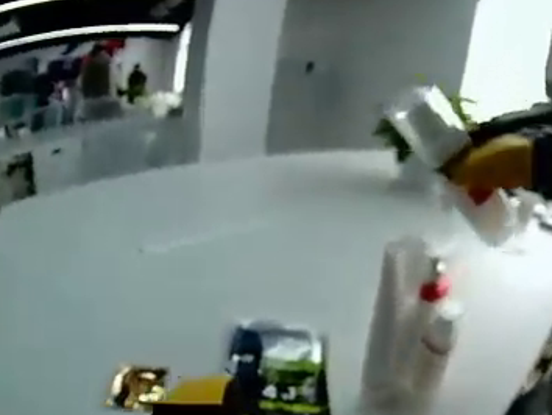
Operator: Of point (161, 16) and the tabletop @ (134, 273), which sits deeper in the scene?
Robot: Point (161, 16).
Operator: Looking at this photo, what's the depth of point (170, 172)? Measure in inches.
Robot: 42.4 in.
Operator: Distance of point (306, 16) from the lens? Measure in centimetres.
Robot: 303.0 cm.
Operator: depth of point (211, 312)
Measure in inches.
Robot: 17.0 in.
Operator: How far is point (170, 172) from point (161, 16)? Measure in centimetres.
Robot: 464.6 cm.
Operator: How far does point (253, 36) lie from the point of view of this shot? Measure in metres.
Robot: 2.617 m.
